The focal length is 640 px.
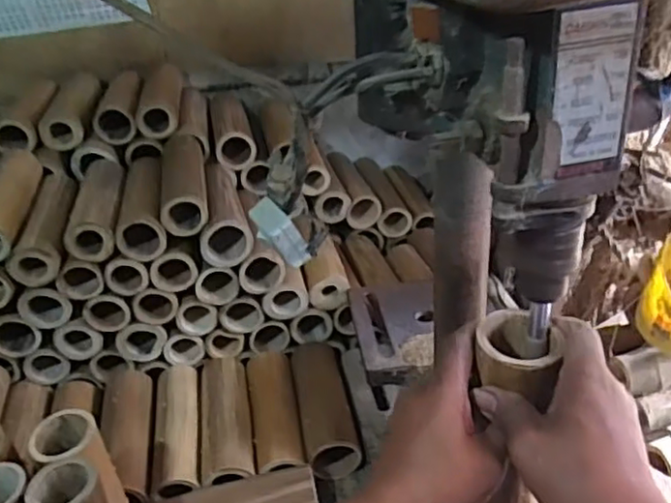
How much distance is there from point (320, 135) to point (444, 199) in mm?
580

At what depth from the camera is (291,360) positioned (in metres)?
0.82

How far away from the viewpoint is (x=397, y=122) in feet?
1.81

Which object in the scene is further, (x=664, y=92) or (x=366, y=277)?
(x=366, y=277)

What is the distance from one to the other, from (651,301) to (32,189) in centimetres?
72.7

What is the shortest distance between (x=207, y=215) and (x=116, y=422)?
9.84 inches

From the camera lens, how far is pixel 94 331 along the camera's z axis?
756mm

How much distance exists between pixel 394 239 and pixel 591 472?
2.150ft

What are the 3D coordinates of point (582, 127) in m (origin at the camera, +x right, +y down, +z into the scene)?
(0.129, -0.065, 0.334)

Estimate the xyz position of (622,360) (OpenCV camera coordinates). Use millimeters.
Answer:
(382, 145, 854)

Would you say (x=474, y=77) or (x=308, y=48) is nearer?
(x=474, y=77)

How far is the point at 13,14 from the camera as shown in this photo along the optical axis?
878 mm

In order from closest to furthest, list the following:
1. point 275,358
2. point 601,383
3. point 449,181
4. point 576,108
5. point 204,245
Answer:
point 576,108
point 601,383
point 449,181
point 204,245
point 275,358

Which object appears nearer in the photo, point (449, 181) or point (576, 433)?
point (576, 433)

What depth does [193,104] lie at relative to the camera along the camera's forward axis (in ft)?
3.09

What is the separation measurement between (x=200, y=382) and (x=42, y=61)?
1.708 ft

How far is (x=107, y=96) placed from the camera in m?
0.88

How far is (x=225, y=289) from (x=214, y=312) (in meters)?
0.04

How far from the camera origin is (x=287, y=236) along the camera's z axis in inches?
19.61

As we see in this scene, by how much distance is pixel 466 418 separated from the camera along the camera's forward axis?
0.41m

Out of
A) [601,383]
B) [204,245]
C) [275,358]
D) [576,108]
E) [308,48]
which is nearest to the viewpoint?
[576,108]

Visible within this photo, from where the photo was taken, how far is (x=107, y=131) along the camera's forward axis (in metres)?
0.85

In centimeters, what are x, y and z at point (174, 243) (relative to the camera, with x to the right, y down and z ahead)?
(-18.2, -0.9, 72.2)
